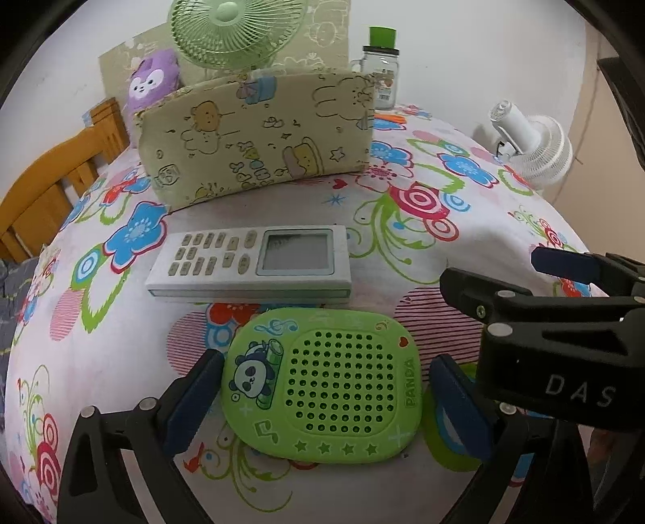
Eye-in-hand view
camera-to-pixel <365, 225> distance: 6.9 in
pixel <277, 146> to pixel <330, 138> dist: 1.8 in
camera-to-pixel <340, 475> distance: 3.3 in
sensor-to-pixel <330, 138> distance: 7.2 in
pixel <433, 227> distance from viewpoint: 7.0 in
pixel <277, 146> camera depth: 6.9 in
